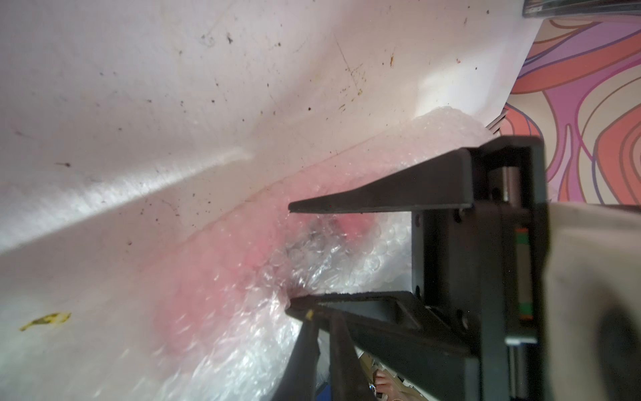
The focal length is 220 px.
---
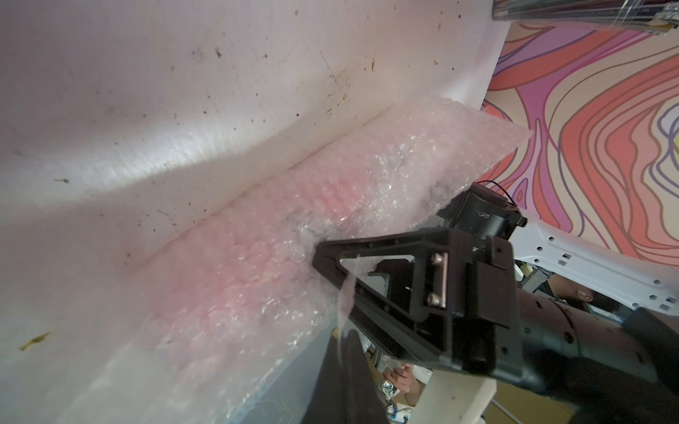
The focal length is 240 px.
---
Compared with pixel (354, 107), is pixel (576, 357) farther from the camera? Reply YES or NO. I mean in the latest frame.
NO
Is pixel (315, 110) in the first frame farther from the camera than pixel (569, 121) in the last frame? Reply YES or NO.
NO
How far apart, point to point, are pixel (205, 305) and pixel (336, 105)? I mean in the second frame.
roughly 0.145 m
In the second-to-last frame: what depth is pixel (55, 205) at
roughly 0.082 m
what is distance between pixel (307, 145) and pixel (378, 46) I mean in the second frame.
roughly 0.094 m
